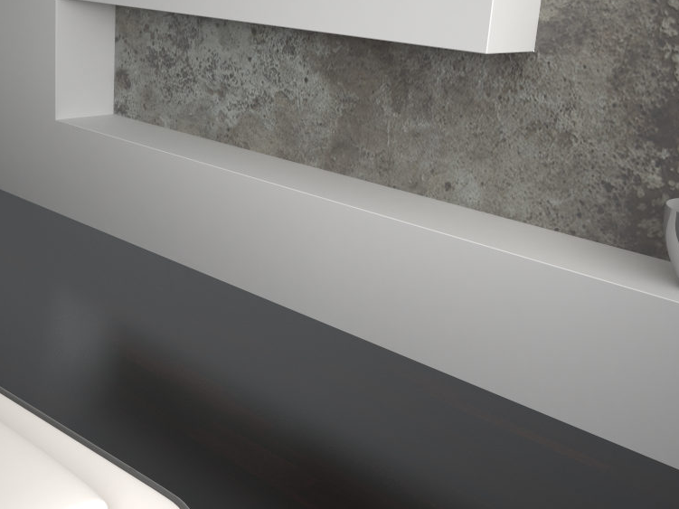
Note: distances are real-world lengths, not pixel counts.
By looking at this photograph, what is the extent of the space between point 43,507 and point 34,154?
303 centimetres

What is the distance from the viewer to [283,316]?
2.48 meters

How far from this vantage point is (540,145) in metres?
2.21

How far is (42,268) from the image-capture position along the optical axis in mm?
2677

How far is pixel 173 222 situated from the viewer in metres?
2.81

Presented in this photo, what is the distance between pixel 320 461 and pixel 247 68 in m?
1.54

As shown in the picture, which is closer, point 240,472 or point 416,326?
point 240,472

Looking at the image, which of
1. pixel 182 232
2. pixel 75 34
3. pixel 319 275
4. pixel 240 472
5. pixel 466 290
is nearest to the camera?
pixel 240 472

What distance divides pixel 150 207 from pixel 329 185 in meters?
0.75

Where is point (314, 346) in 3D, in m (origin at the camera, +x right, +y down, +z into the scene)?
(-0.07, 0.26, 2.31)

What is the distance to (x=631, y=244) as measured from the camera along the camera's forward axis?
83.5 inches

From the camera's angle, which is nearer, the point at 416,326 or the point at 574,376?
the point at 574,376

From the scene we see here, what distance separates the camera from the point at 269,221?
252 cm

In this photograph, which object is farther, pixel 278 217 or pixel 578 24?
pixel 278 217

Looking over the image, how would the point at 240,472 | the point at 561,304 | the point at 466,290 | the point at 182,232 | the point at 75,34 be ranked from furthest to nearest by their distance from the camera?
the point at 75,34 > the point at 182,232 > the point at 466,290 > the point at 561,304 > the point at 240,472

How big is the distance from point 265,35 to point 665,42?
4.43 ft

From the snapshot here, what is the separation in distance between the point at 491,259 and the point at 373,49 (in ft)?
2.69

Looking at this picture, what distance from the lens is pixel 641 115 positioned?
202 cm

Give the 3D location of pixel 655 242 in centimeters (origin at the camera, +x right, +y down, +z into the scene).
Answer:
(81, -3, 208)

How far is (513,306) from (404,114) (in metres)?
0.73

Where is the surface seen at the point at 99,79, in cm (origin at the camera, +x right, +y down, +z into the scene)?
(-100, -73, 323)

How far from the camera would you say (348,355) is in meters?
2.28

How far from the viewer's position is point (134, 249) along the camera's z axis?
2.93 m
